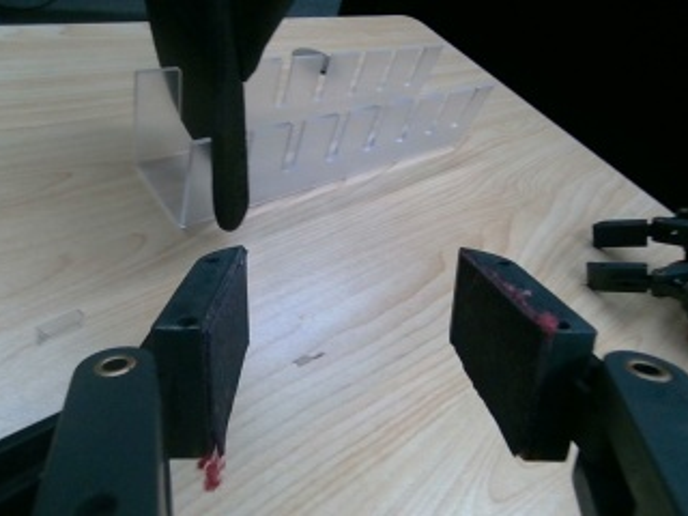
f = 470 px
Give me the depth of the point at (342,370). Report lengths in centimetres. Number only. 25.8
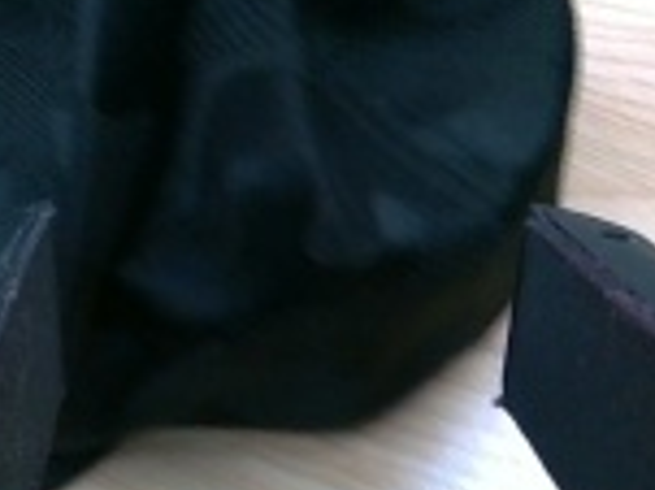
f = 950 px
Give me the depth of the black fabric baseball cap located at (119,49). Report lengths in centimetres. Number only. 13.2
